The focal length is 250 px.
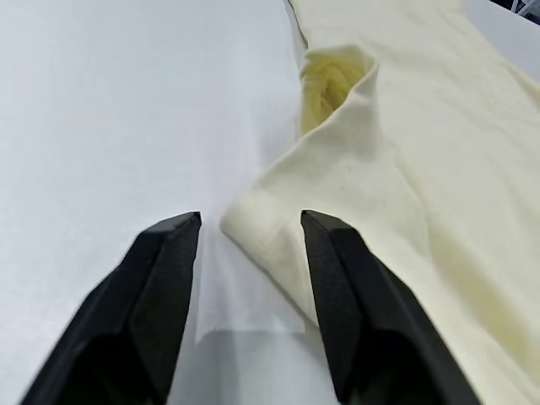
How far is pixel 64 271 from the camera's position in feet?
0.30

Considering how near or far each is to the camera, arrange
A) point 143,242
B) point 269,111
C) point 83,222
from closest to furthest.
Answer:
point 143,242, point 83,222, point 269,111

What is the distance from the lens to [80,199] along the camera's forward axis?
0.10 metres

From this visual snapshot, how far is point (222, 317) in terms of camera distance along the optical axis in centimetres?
9.7

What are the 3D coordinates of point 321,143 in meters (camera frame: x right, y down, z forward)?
(0.025, -0.032, 0.118)

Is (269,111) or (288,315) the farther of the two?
(269,111)

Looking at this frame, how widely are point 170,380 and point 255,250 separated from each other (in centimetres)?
5.0

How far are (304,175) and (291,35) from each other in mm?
158

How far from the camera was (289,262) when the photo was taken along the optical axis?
102 millimetres

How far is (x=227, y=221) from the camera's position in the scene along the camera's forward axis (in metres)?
0.11

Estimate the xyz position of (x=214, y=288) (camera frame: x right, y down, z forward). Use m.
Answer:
(-0.022, 0.030, 0.102)

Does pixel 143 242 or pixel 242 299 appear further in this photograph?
pixel 242 299

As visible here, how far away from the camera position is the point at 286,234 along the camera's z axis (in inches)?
4.15

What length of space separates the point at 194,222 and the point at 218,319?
1.54 inches

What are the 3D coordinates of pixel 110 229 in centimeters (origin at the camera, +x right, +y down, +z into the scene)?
(-6.3, 0.7, 10.1)

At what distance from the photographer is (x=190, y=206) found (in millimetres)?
112

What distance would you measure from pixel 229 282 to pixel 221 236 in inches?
0.75

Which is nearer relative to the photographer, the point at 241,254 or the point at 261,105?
the point at 241,254

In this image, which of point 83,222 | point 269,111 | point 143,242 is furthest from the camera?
point 269,111

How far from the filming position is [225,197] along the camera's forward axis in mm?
120

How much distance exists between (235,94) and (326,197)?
89 mm

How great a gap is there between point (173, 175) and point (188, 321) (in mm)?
65

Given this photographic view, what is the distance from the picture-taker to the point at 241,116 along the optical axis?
0.15 meters
